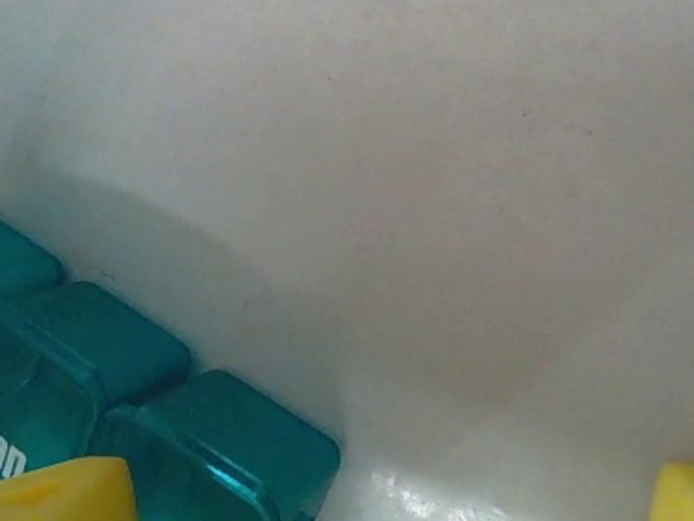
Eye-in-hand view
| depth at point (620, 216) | 0.09 m |
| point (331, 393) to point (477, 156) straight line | 0.04 m |
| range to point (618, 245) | 0.09 m |
